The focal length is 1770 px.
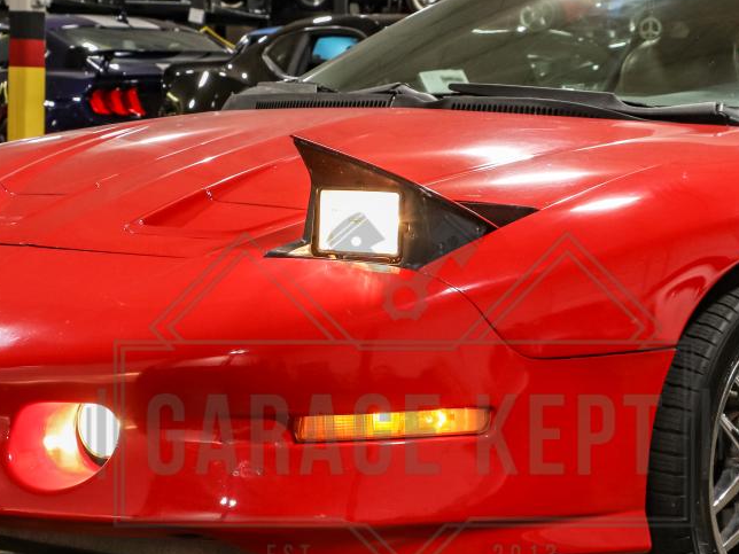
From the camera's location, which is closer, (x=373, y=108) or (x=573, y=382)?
(x=573, y=382)

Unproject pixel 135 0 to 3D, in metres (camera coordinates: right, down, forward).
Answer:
(-2.43, -2.88, 18.52)

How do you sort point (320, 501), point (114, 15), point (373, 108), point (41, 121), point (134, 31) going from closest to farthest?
point (320, 501), point (373, 108), point (41, 121), point (134, 31), point (114, 15)

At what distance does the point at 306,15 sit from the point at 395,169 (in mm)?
17583

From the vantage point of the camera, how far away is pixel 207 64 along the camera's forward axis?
19.8 feet

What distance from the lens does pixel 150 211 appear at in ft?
9.44

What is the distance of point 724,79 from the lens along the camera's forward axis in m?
3.44

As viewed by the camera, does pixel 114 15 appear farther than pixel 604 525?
Yes

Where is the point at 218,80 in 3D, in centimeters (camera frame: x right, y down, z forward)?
(-45, -59, 533)

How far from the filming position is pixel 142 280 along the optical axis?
8.71 feet

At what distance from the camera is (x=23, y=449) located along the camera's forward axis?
260 centimetres

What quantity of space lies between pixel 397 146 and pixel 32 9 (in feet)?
23.9

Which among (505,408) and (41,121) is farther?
(41,121)

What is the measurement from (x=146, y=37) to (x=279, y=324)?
1102cm

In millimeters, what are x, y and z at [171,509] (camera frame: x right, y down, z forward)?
(-281, 331, 2518)

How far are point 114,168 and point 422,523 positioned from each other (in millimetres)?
948

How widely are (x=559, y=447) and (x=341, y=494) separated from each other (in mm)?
345

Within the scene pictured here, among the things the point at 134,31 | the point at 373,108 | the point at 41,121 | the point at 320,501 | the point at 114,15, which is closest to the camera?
the point at 320,501

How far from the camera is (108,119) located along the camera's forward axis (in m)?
12.6

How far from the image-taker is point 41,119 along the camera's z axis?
9766 millimetres

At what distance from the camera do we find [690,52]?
3540 millimetres

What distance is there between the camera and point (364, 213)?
2.60m

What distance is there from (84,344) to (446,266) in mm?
538
